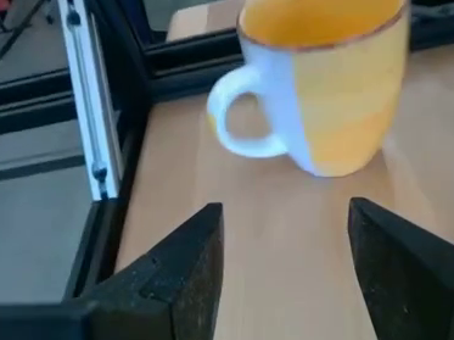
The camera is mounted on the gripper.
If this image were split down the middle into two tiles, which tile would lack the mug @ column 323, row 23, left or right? left
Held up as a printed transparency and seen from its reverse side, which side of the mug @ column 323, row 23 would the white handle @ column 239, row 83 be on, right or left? right
